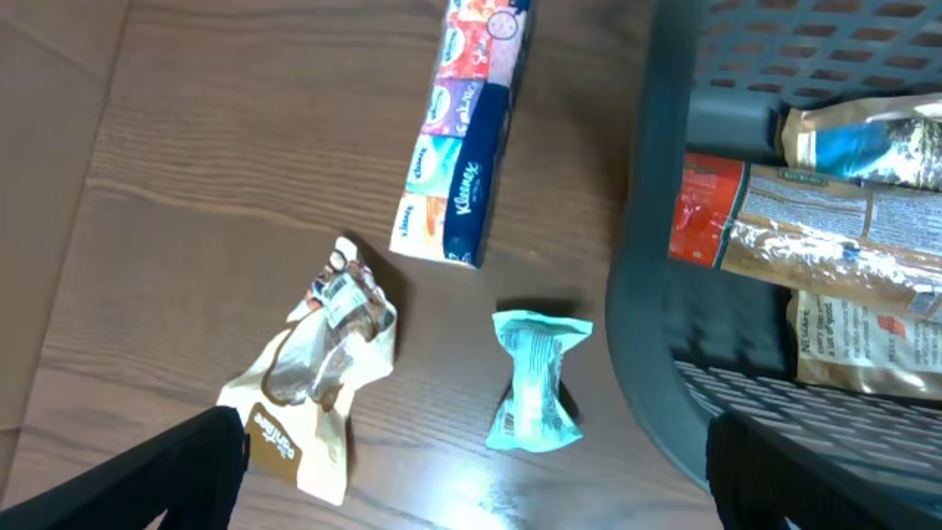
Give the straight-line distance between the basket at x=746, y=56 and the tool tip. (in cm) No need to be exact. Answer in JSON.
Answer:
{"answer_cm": 38}
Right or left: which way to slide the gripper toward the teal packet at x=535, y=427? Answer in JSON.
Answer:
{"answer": "right"}
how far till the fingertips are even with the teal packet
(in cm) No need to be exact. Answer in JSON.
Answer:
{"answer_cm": 22}
